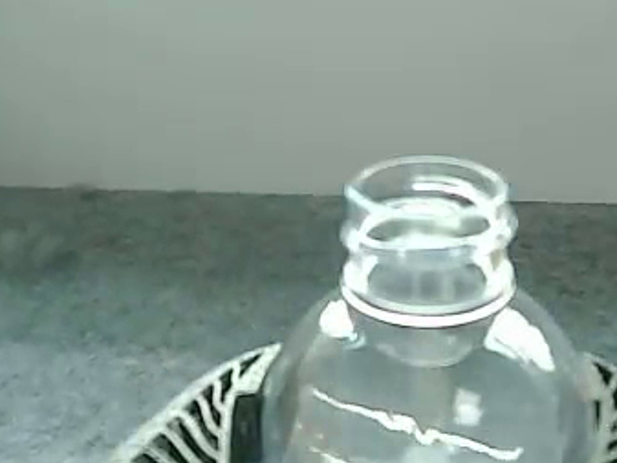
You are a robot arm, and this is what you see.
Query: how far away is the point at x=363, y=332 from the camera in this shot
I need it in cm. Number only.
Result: 11.2
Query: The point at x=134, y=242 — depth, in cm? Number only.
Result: 47.0
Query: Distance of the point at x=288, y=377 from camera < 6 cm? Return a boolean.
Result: False
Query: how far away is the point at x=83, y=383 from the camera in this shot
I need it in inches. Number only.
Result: 14.3
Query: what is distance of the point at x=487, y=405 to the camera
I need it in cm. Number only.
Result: 10.8
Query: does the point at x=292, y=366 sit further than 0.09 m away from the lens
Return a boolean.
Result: True
